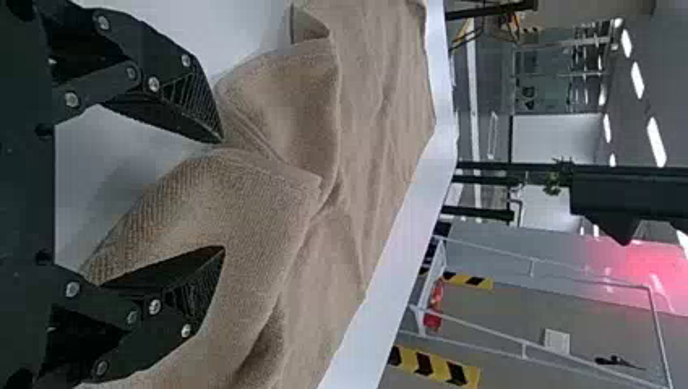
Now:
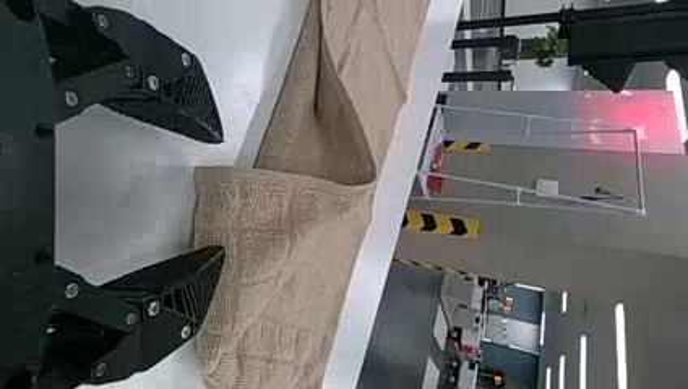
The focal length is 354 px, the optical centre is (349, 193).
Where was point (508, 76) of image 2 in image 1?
[511, 216]
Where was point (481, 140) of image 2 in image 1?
[483, 276]
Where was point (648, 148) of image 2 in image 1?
[666, 307]
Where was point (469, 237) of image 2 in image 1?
[468, 387]
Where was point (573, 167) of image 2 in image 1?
[584, 320]
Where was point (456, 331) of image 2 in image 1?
out of view
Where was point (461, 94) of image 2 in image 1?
[464, 225]
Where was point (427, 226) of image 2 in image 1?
[422, 369]
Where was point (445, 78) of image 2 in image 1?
[444, 211]
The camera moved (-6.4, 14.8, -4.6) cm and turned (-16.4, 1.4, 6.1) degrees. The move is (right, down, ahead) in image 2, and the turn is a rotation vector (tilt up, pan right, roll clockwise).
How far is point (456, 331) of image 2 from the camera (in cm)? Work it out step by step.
Same point in image 1: out of view, so can't triangulate
Depth ≈ 843.3 cm
